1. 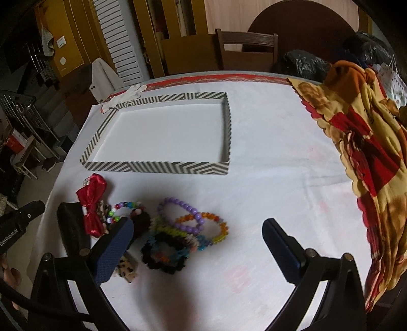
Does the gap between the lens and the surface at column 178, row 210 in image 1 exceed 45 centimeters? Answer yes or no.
no
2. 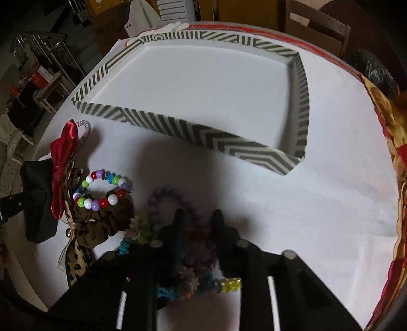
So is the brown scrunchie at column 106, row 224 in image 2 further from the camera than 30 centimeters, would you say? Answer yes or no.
no
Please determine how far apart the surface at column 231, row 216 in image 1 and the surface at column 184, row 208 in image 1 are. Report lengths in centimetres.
7.3 centimeters
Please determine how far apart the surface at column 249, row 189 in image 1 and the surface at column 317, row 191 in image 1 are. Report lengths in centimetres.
13.7 centimeters
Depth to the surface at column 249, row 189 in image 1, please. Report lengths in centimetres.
24.5 centimeters
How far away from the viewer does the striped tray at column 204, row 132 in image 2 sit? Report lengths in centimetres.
12.5 centimeters
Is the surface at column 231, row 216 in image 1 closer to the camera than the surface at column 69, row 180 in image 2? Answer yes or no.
no
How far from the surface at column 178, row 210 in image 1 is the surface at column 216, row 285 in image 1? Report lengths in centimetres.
13.0 centimeters
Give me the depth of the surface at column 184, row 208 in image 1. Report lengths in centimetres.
24.0 centimeters
